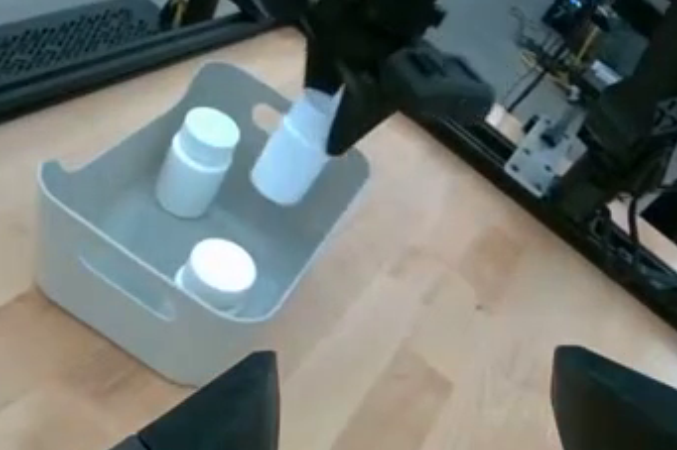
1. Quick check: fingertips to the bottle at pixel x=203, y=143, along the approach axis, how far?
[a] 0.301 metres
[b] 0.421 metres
a
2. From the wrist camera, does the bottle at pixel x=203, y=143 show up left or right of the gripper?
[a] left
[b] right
a
